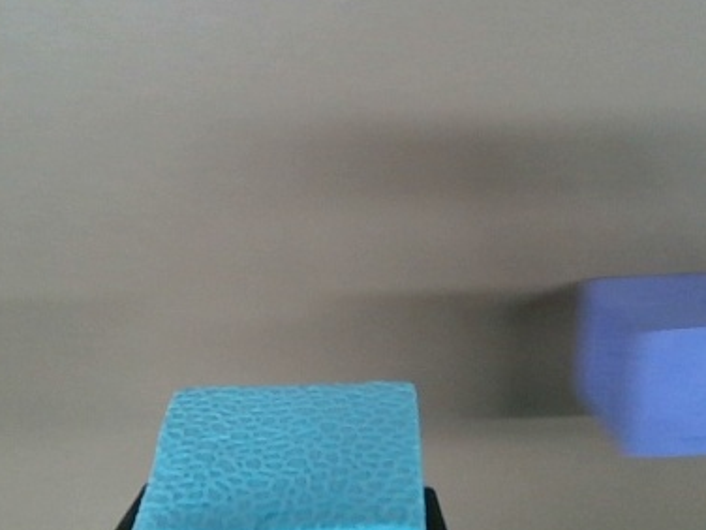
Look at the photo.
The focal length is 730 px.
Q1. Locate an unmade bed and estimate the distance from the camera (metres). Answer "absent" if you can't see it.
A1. absent

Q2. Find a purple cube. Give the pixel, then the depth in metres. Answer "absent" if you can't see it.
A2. (686, 367), 0.30 m

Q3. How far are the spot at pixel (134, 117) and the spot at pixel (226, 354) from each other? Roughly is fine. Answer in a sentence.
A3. I'd say 0.12 m.

